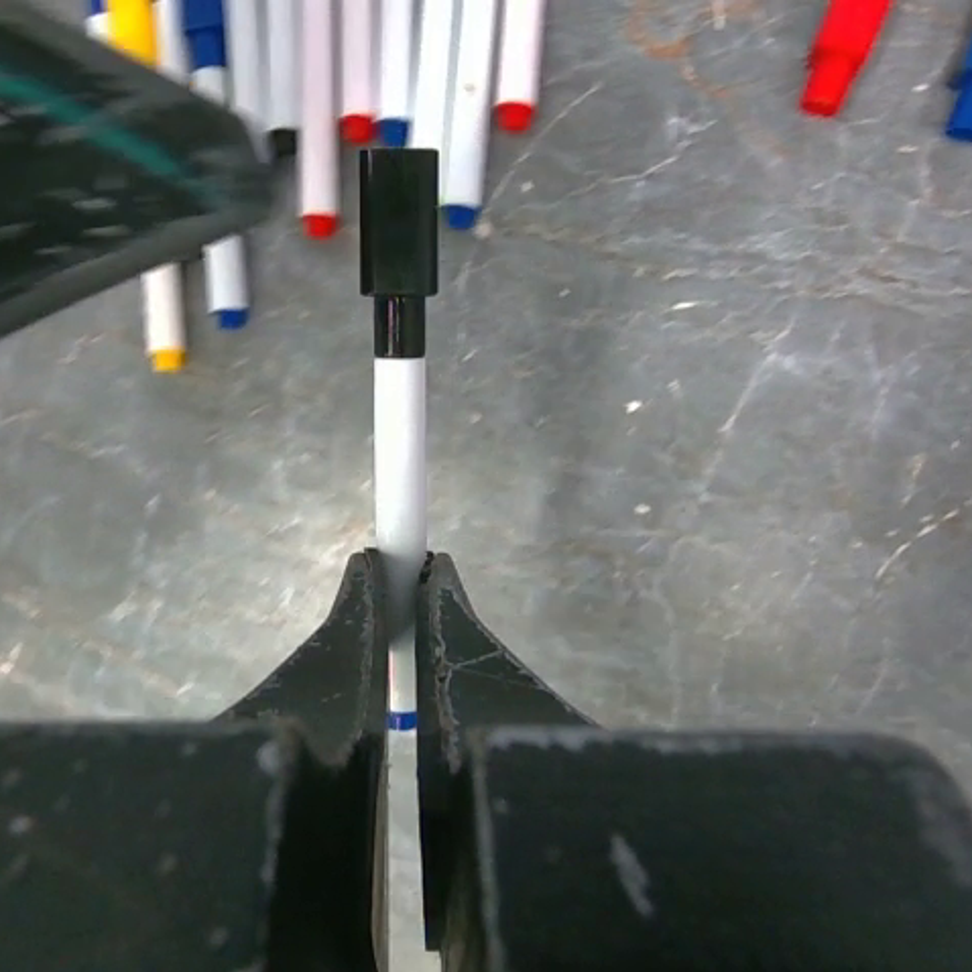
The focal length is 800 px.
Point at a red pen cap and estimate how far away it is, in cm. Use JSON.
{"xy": [848, 49], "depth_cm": 17.0}
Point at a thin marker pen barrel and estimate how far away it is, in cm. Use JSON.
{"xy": [397, 177], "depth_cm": 12.4}
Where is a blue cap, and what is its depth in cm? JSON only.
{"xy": [391, 127], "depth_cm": 20.5}
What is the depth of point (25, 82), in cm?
8.2
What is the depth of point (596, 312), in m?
0.201
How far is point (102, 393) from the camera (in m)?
0.245
